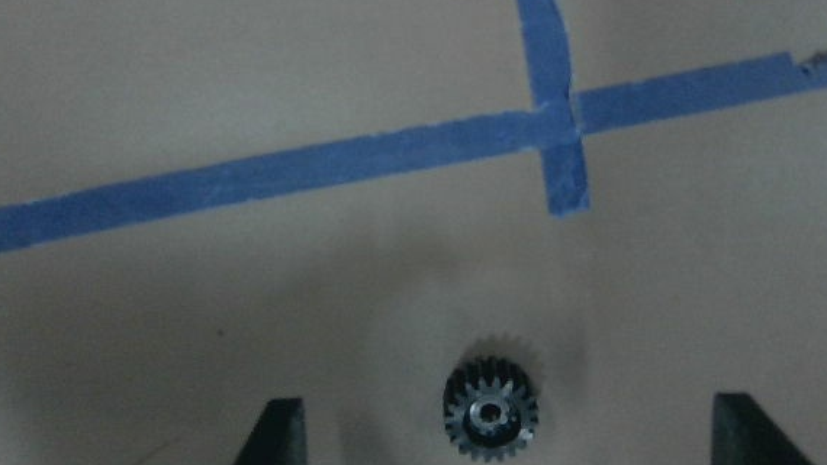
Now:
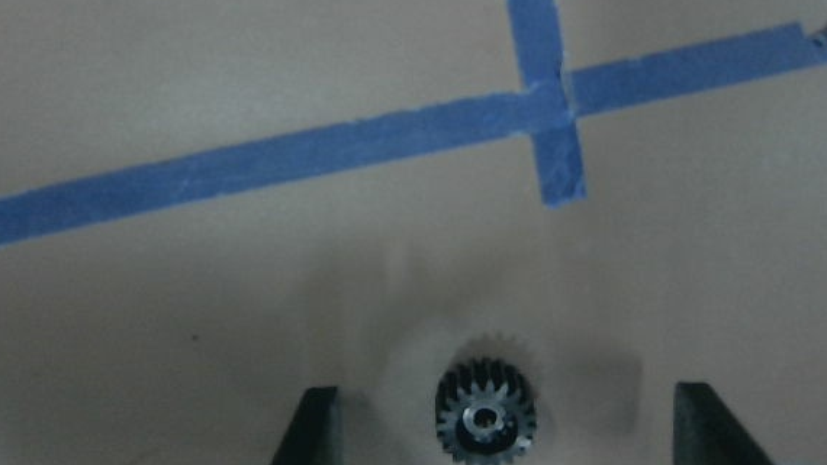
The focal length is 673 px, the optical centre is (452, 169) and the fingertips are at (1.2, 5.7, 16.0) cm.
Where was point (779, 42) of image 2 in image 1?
[770, 70]
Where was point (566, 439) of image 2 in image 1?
[566, 433]
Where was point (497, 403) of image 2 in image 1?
[502, 399]
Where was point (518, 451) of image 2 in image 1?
[520, 444]
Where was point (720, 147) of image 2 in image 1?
[714, 164]
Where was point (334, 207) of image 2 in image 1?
[355, 214]
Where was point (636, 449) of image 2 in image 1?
[633, 446]
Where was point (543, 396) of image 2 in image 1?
[544, 392]
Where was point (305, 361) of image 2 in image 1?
[323, 357]
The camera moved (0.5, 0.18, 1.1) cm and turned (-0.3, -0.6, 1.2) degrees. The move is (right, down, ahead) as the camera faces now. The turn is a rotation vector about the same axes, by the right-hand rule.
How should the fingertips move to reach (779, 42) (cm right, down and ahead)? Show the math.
In image 1: (770, 70)
Lens distortion: small
Without the rotation = (770, 70) rotated by (0.3, 0.6, -1.2) degrees = (777, 59)
Shift in y = 59 - 42 = 17 px
Pixels from centre = 59 - 169 = -110 px
Depth = (focal length * move down - pixels from centre * move ahead) / shift = (673 * 0.18 - (-110) * 1.1) / 17 = (121.14 - (-121)) / 17 = 242.14 / 17 = 14.2 cm
Right of the camera = (x - centre x) * depth / focal length = (779 - 452) * 14.2 / 673 = 6.9 cm
Down from the camera = (y - centre y) * depth / focal length = (42 - 169) * 14.2 / 673 = -2.7 cm
Offset = (right, down, depth) - fingertips = (6.9, -2.7, 14.2) - (1.2, 5.7, 16.0) = (5.7, -8.4, -1.8) cm
Between the fingers? no
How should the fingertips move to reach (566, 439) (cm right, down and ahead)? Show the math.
In image 1: (566, 433)
Lens distortion: small
Without the rotation = (566, 433) rotated by (0.3, 0.6, -1.2) degrees = (578, 427)
Shift in x = 578 - 566 = 12 px
Pixels from centre = 578 - 452 = 126 px
Depth = (focal length * move right - pixels from centre * move ahead) / shift = (673 * 0.5 - 126 * 1.1) / 12 = (336.5 - 138.6) / 12 = 197.9 / 12 = 16.5 cm
Right of the camera = (x - centre x) * depth / focal length = (566 - 452) * 16.5 / 673 = 2.8 cm
Down from the camera = (y - centre y) * depth / focal length = (439 - 169) * 16.5 / 673 = 6.6 cm
Offset = (right, down, depth) - fingertips = (2.8, 6.6, 16.5) - (1.2, 5.7, 16.0) = (1.6, 0.9, 0.5) cm
Between the fingers? yes
